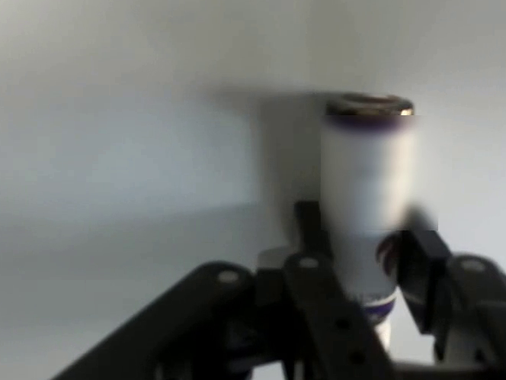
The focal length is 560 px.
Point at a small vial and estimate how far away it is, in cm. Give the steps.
Pixel: (369, 121)
Endpoints: (325, 218), (403, 223)
Apparent span = sqrt((403 - 325)^2 + (223 - 218)^2) = 78 px
True span: about 2.2 cm
Distance = focal length * true span / apparent span = 560 * 2.2 / 78 = 15.8 cm
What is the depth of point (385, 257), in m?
0.157
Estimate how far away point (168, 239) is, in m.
0.166
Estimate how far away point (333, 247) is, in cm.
15.8
